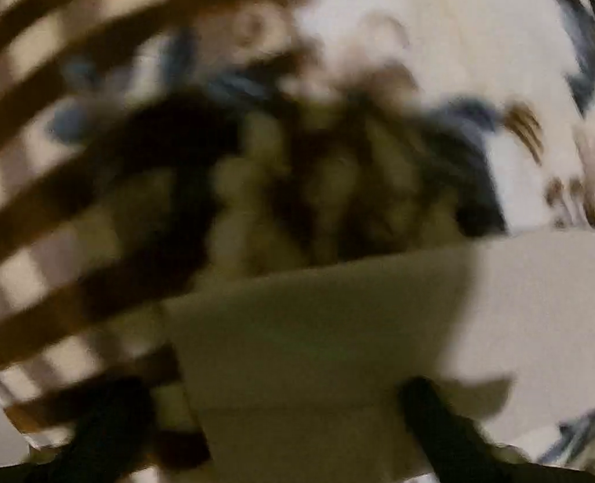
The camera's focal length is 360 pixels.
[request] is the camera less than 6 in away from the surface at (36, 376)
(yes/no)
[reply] Yes
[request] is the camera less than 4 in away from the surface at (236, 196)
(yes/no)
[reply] Yes
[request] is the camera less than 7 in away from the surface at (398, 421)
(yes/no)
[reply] Yes
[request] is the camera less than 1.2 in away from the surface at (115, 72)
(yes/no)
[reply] No
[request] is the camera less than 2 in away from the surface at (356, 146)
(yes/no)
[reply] No
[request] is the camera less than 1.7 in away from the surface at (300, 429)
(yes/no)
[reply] No
